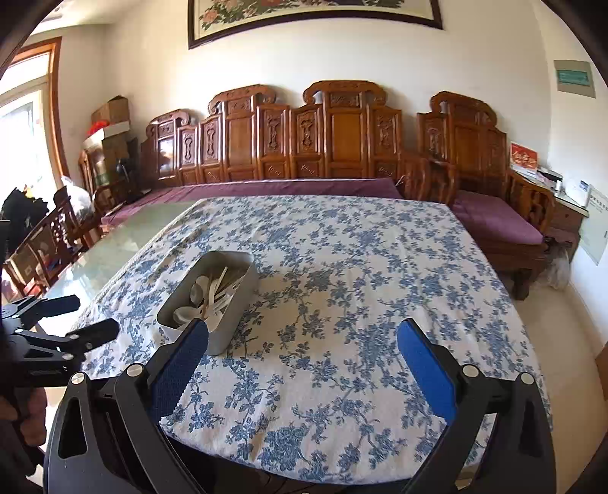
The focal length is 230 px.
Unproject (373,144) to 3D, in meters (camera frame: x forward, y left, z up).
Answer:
(1.273, -0.436, 0.688)

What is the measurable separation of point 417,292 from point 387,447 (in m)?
0.29

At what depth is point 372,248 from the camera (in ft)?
1.77

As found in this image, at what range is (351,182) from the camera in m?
1.29

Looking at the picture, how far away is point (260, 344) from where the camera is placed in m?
0.34

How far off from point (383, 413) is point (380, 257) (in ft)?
1.13

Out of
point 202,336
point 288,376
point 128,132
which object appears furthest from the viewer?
point 128,132

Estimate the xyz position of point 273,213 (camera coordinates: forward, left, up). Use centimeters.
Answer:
(73.6, 9.4, 13.6)

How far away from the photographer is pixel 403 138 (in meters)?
1.27

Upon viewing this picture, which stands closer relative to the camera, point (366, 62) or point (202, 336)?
point (202, 336)

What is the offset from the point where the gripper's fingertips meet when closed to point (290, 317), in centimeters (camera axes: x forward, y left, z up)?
(25.6, 2.1, -6.7)

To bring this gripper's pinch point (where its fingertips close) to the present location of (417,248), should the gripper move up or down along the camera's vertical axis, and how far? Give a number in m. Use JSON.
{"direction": "up", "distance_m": 0.057}

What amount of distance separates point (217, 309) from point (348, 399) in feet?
0.88

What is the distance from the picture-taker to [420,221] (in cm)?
64.4

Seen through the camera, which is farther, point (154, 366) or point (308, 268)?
point (308, 268)

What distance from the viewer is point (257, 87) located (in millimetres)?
1256

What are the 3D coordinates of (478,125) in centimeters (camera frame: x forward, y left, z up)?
(102.6, -115.6, 86.3)

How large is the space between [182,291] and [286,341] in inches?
8.51

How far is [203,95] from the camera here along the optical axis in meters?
1.35

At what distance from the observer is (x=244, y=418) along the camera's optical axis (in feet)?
0.80

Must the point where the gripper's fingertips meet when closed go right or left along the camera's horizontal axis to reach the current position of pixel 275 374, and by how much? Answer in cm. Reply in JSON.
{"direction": "left", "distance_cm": 3.9}

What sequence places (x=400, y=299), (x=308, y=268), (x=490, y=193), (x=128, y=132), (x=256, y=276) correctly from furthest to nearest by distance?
(x=128, y=132), (x=490, y=193), (x=308, y=268), (x=256, y=276), (x=400, y=299)

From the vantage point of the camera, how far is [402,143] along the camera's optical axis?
1230 millimetres

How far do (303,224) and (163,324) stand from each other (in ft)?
1.49

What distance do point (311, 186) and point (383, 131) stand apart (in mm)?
585

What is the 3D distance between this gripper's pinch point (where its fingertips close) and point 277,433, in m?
0.21

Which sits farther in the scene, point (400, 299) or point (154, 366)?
point (400, 299)
